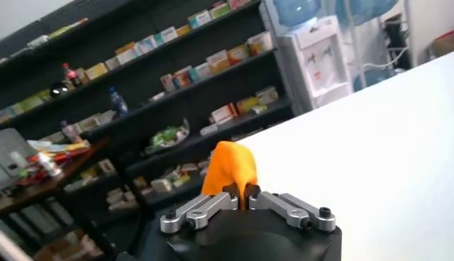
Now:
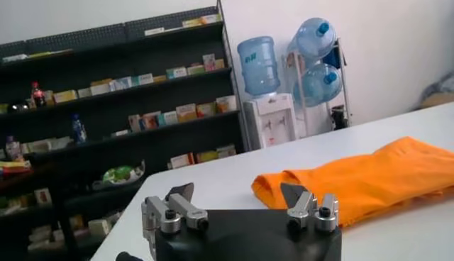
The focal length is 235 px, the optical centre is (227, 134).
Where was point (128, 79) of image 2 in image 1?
[151, 38]
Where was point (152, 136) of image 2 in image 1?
[189, 94]
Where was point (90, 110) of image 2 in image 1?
[123, 80]
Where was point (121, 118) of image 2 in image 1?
[154, 80]
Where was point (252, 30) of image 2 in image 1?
out of view
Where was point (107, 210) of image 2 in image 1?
[164, 169]
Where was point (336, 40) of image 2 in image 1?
out of view
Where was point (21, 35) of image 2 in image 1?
[34, 14]
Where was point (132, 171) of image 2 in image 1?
[178, 132]
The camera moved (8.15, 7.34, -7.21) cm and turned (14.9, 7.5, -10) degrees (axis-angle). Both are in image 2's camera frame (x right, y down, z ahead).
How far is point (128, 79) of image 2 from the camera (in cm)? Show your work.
In image 1: (151, 38)
Lens distortion: small
Without the rotation = (151, 38) rotated by (-14.9, -7.5, 10) degrees = (135, 87)
Parallax in y = 87 - 79 = 8 px, too small to triangulate
Estimated depth ~ 163.7 cm
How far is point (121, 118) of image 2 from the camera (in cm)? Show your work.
In image 1: (154, 80)
Lens distortion: small
Without the rotation = (154, 80) rotated by (-14.9, -7.5, 10) degrees = (127, 126)
Parallax in y = 126 - 118 = 8 px, too small to triangulate
Estimated depth ~ 185.5 cm
